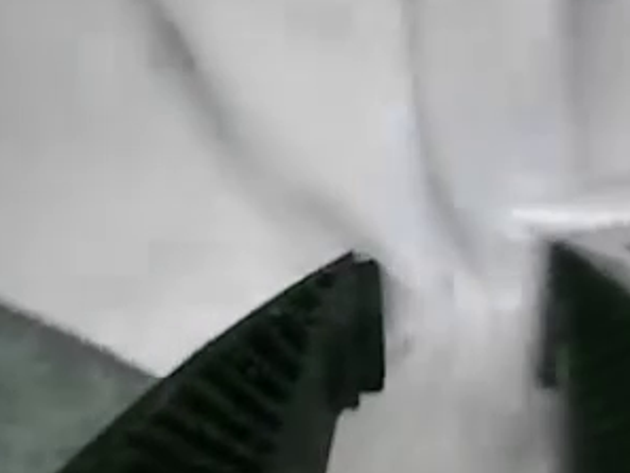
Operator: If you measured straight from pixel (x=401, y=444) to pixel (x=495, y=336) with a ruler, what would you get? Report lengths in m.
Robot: ~0.021 m
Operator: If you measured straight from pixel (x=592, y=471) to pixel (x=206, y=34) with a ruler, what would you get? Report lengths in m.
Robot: ~0.072 m
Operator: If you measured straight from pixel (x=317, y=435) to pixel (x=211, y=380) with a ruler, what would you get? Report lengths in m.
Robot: ~0.015 m
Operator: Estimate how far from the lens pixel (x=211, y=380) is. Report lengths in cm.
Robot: Estimated at 11.1 cm.
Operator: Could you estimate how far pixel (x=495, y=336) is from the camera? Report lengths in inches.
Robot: 5.2 in or so.
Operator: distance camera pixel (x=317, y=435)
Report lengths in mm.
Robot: I'd say 115 mm.
